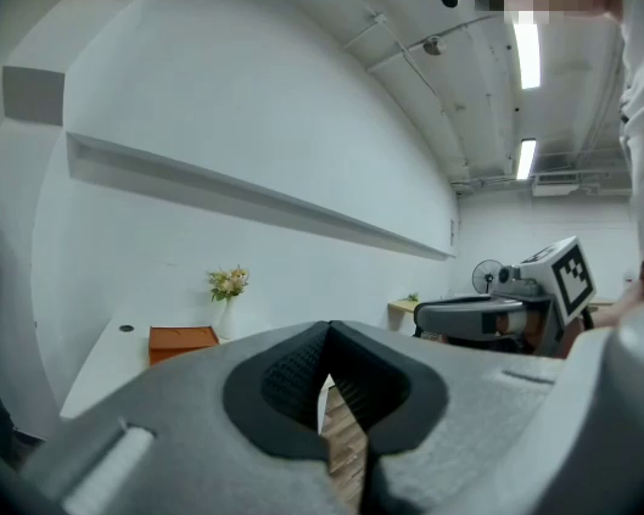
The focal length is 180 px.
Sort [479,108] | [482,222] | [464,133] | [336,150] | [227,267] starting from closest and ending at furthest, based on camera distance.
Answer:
[227,267]
[336,150]
[479,108]
[464,133]
[482,222]

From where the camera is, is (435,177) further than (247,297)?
Yes

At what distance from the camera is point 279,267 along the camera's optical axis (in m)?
1.12

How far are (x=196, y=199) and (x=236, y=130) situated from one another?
385 mm

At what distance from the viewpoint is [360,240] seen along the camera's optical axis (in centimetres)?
161.1

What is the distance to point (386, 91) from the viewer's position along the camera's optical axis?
5.118 ft

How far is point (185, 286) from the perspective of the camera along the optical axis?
792 mm

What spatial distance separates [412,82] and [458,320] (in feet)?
8.23

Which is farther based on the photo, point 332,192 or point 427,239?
point 427,239

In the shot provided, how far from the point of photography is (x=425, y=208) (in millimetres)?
2296

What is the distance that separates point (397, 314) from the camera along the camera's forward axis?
2.22m

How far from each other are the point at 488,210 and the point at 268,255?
5.04m

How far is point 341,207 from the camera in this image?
3.968 ft

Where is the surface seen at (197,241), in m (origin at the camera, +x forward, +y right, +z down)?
(0.811, -0.610, -0.066)

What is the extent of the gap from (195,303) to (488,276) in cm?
476.5

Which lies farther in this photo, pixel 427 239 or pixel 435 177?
pixel 435 177

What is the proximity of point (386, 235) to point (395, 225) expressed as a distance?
16.9 cm

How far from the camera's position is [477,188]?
3347 mm

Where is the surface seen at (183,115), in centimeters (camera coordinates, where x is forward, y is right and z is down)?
(54.4, -61.0, -58.9)

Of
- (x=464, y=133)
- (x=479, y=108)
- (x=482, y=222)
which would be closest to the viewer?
(x=479, y=108)

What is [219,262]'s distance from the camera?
0.89 metres

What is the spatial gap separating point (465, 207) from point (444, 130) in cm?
267.2

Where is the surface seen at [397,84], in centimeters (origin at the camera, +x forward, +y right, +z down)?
(146.2, 85.6, -195.8)
